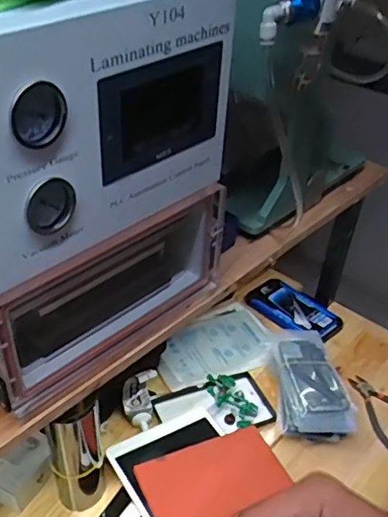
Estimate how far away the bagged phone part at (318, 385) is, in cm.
94.5
